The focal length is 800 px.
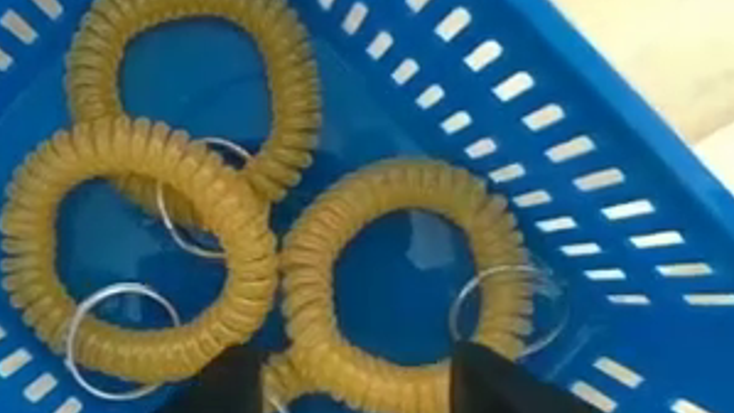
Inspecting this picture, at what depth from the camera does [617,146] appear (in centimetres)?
12.2

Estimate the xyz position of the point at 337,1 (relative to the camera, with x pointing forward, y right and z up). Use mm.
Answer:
(152, -6, 38)

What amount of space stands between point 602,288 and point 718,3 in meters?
0.068

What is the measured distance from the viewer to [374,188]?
0.156 meters

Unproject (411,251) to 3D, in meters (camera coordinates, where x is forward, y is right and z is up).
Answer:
(0.168, 0.009, -0.010)

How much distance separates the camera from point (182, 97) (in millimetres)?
161

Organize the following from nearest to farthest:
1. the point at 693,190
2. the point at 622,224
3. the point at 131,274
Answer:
the point at 693,190 → the point at 622,224 → the point at 131,274

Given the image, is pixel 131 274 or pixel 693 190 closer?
pixel 693 190

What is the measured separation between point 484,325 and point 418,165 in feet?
0.115

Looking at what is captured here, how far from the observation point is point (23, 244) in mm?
146

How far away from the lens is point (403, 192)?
0.158 metres

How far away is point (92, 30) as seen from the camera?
15.2 centimetres

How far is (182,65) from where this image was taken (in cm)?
16.1

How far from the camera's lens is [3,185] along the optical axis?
15.6 cm

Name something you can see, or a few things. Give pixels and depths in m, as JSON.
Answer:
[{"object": "blue bin", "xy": [651, 276], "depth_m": 0.145}]

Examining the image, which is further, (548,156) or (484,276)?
(484,276)

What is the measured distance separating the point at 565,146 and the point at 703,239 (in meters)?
0.025
